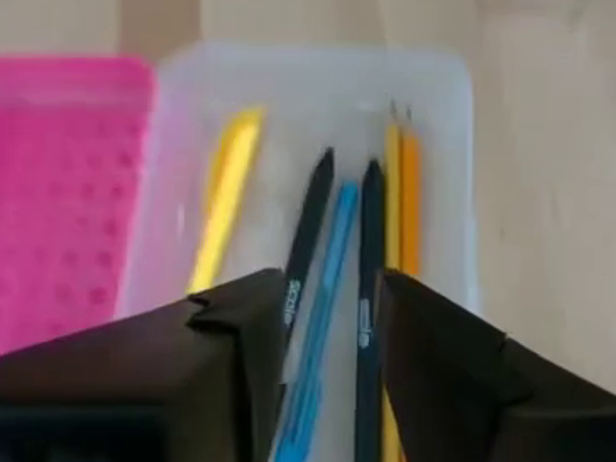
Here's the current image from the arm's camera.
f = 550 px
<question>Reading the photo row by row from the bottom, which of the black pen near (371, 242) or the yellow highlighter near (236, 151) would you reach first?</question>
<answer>The black pen.</answer>
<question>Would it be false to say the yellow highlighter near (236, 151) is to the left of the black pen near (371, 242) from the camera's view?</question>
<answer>No.</answer>
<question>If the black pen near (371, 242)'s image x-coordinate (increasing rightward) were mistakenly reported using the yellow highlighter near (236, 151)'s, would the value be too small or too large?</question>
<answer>Too small.</answer>
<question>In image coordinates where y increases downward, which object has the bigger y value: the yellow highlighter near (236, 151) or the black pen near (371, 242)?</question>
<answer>The black pen.</answer>
